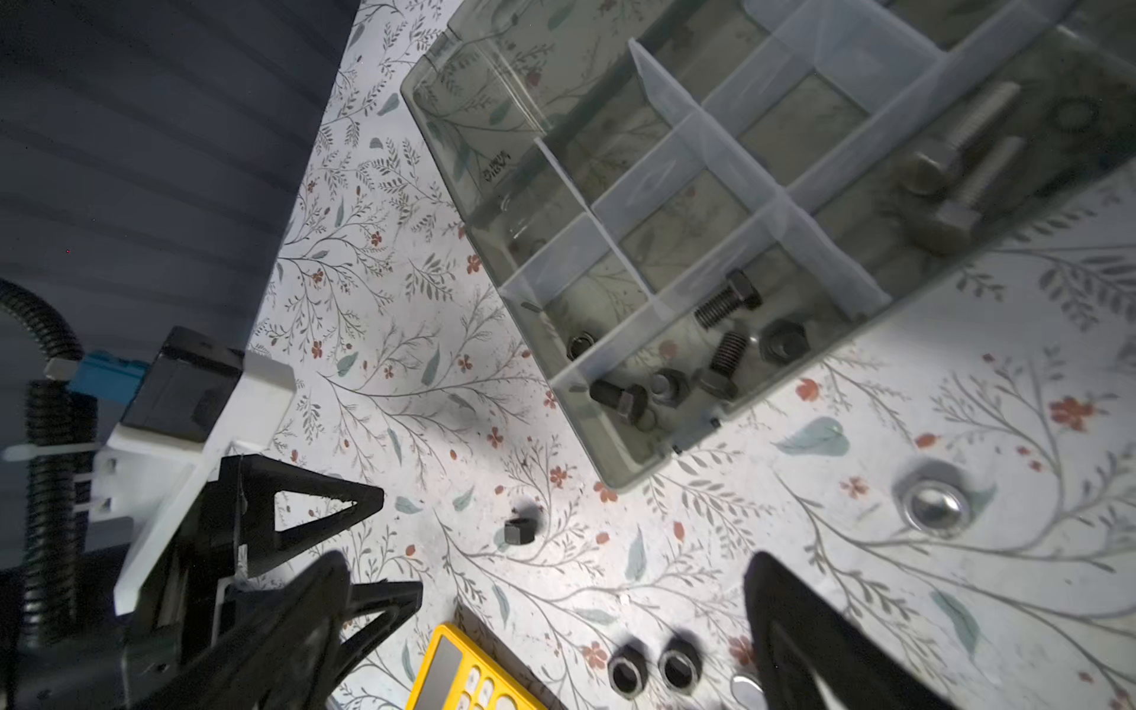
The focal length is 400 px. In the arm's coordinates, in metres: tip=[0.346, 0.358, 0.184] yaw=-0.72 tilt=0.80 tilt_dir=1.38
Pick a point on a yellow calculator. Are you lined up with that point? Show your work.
Yellow calculator: pixel (463, 681)
Spot straight below the gripper: (671, 487)
Gap right in the picture ≈ -0.146 m
Gap up in the picture ≈ -0.125 m
Picture right, in the arm's axes = (cos(yaw), sin(yaw)) = (cos(-0.72), sin(-0.72)) = (0.752, -0.659)
Picture up, in the arm's axes = (-sin(yaw), cos(yaw)) = (0.659, 0.752)
Move = gap right × picture right + gap up × picture up = -0.146 × (0.752, -0.659) + (-0.125) × (0.659, 0.752) = (-0.192, 0.002) m
Target = tip + move = (0.346, 0.358) + (-0.192, 0.002) = (0.154, 0.360) m
Length of the move = √((-0.192)² + 0.002²) = 0.192 m
Lined up (within 0.02 m)? 0.192 ≥ 0.02, so no
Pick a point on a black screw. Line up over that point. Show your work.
Black screw: pixel (735, 297)
Spot straight below the gripper: (671, 487)
Gap right in the picture ≈ 0.045 m
Gap up in the picture ≈ 0.101 m
Picture right, in the arm's axes = (cos(yaw), sin(yaw)) = (cos(-0.72), sin(-0.72)) = (0.752, -0.659)
Picture up, in the arm's axes = (-sin(yaw), cos(yaw)) = (0.659, 0.752)
Move = gap right × picture right + gap up × picture up = 0.045 × (0.752, -0.659) + 0.101 × (0.659, 0.752) = (0.100, 0.046) m
Target = tip + move = (0.346, 0.358) + (0.100, 0.046) = (0.446, 0.404) m
Length of the move = √(0.100² + 0.046²) = 0.110 m
Lined up before moving (within 0.02 m)? 0.110 ≥ 0.02, so no
